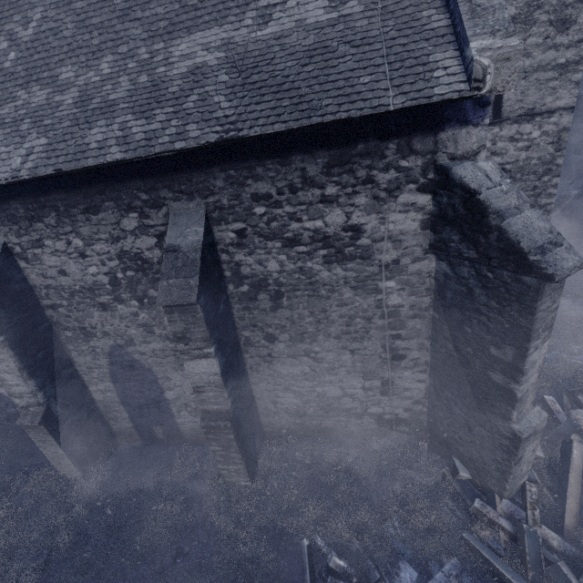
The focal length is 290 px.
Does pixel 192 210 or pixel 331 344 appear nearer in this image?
pixel 192 210

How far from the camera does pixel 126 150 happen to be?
429 cm

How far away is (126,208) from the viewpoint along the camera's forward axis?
16.9ft

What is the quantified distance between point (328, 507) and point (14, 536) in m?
6.55

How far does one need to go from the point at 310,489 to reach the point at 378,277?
4.59 metres

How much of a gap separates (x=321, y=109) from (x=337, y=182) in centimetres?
105

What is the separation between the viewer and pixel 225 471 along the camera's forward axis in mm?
6070

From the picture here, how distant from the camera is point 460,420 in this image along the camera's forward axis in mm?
5434

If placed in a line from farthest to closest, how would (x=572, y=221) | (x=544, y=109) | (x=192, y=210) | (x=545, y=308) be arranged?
(x=572, y=221)
(x=544, y=109)
(x=192, y=210)
(x=545, y=308)

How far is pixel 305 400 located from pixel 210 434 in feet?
6.94

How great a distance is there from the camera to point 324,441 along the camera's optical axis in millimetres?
7035

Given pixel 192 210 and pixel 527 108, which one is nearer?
pixel 192 210

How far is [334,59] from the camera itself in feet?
12.9

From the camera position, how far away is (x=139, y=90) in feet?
15.0

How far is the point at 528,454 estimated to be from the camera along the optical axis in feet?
15.7

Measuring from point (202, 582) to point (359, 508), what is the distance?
3020mm

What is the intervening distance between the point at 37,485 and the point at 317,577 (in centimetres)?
690

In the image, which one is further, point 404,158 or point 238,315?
point 238,315

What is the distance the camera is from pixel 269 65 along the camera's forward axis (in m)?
4.16

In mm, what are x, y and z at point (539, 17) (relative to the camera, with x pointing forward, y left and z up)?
(5125, -4364, 4813)

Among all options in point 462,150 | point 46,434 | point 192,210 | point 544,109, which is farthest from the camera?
point 46,434

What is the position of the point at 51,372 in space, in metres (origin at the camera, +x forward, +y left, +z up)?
(6.51, 5.36, -1.80)

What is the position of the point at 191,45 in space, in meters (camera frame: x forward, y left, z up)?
(4.64, 1.59, 3.92)
